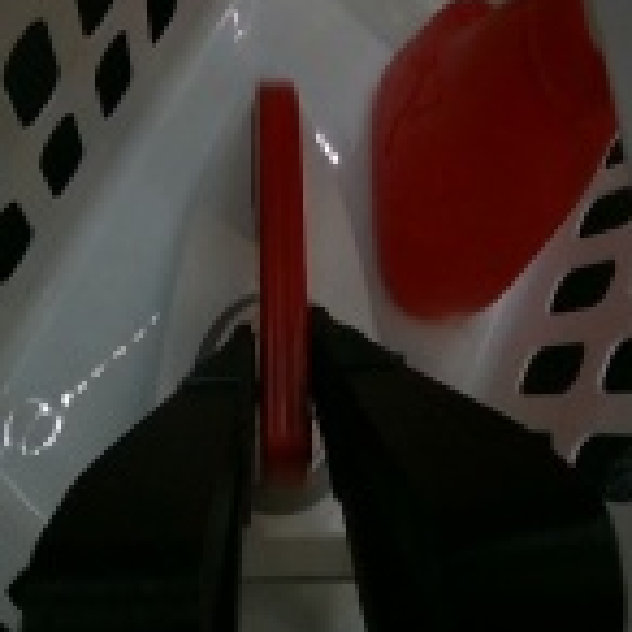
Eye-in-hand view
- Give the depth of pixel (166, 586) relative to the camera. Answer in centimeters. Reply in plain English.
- In this image, the depth of pixel (166, 586) is roughly 7.1 centimeters.
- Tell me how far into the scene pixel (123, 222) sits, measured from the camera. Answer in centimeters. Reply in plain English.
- In this image, the depth of pixel (123, 222) is roughly 22.3 centimeters.
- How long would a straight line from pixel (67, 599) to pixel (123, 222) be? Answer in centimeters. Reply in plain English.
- Pixel (123, 222) lies at a distance from pixel (67, 599) of about 16.4 centimeters.
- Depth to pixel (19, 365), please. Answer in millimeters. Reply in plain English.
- Along the camera's viewing axis, pixel (19, 365) is 210 millimeters out.
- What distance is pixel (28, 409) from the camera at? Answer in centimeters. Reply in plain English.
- Relative to the camera, pixel (28, 409) sits at a depth of 20.9 centimeters.
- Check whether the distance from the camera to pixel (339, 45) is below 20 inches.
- Yes
